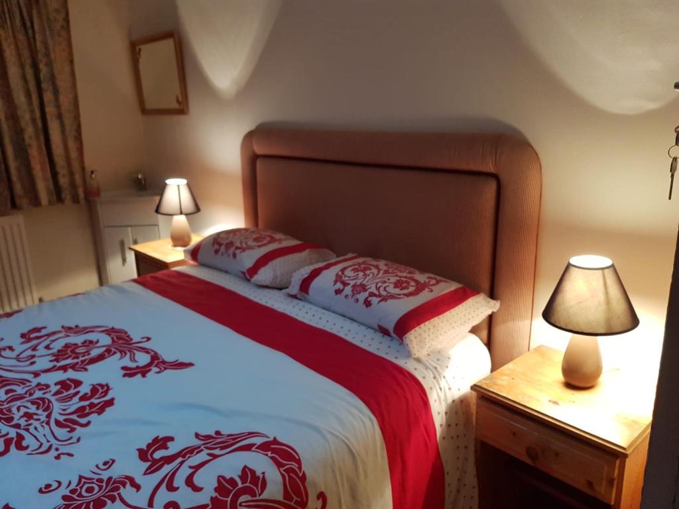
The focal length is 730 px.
[request] Looking at the picture, what's the actual width of the table lamp at x=589, y=314 in centimetres? Round it.
[reply] 23
[request] I'd like to know which is nearer the camera: the table lamp at x=589, y=314 or the mirror glass.
[reply] table lamp
[request] Which has the lower depth value, the brown headboard at x=410, y=207 or the wooden table top at x=571, y=404?
[reply] wooden table top
